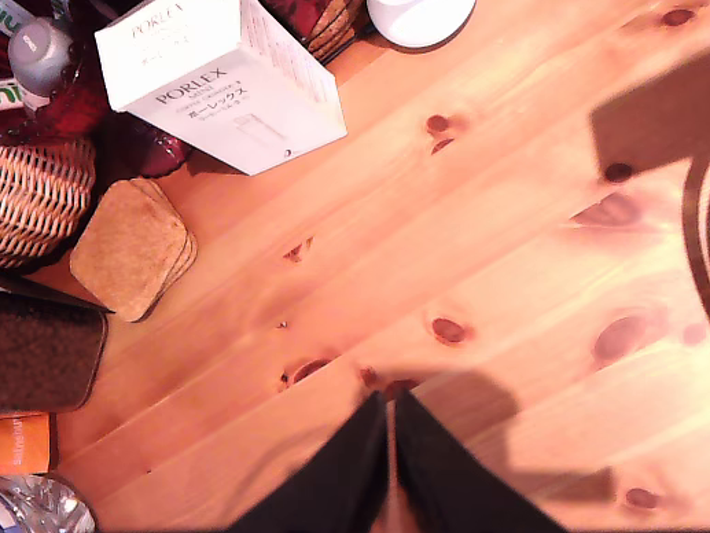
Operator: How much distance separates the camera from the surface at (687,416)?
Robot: Looks like 36.2 centimetres.
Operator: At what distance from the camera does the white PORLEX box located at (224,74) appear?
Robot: Depth: 36.2 centimetres.
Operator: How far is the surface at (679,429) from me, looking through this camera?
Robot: 36.3 centimetres.
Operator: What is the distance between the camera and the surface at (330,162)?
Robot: The depth is 48.4 centimetres.
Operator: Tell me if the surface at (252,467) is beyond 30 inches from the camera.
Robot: No.
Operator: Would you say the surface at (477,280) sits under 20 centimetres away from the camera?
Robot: No.
